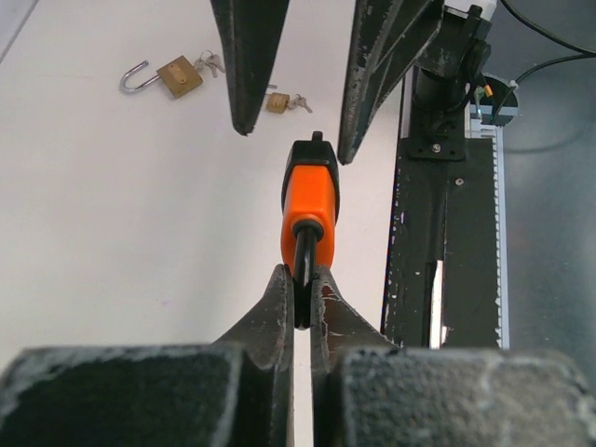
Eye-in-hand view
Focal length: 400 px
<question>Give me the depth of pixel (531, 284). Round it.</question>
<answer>0.43 metres.</answer>
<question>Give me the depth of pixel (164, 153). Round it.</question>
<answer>0.58 metres.</answer>
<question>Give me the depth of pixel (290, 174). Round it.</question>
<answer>0.16 metres.</answer>
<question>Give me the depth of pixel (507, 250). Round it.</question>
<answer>0.44 metres.</answer>
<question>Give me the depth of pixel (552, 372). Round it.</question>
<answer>0.03 metres.</answer>
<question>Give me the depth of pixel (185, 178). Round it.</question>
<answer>0.56 metres.</answer>
